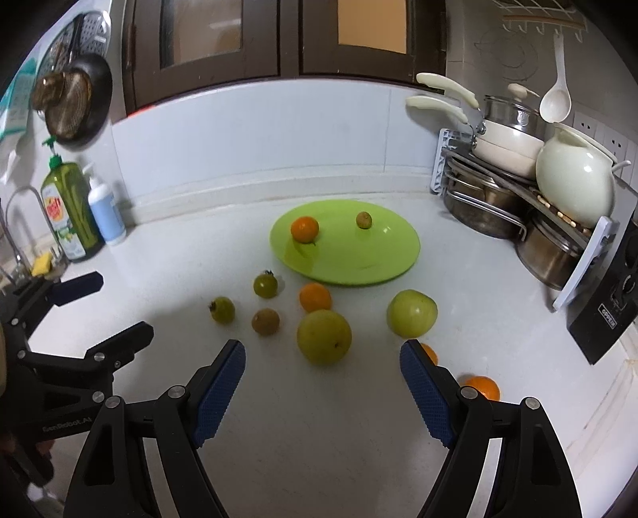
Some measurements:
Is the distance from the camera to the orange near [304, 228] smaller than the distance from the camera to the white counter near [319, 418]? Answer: nope
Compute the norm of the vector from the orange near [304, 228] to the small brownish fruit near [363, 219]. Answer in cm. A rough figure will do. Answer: 10
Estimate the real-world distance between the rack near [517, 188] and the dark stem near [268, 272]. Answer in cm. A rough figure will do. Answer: 39
